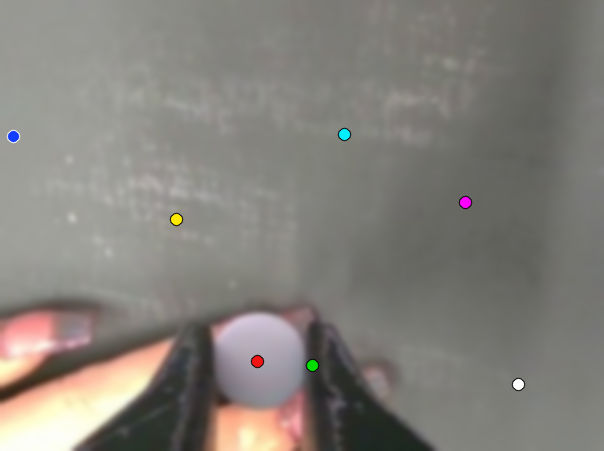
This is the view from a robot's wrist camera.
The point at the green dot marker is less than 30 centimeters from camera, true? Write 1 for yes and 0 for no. 1
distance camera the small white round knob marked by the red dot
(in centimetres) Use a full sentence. Relative to the camera, the small white round knob marked by the red dot sits at a depth of 13.5 centimeters.
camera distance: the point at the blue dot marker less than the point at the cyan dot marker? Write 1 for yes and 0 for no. 0
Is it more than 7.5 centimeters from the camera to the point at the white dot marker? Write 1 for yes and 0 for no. 1
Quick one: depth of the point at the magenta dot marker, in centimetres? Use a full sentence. The z-distance from the camera to the point at the magenta dot marker is 16.5 centimeters.
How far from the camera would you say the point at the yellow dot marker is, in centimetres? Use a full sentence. Measured from the camera, the point at the yellow dot marker is 19.0 centimeters away.
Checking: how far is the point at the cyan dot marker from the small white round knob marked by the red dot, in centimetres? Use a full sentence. A straight line from the point at the cyan dot marker to the small white round knob marked by the red dot would be 5.6 centimeters long.
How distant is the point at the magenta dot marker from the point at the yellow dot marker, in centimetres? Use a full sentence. The estimated distance from the point at the magenta dot marker to the point at the yellow dot marker is 6.6 centimeters.
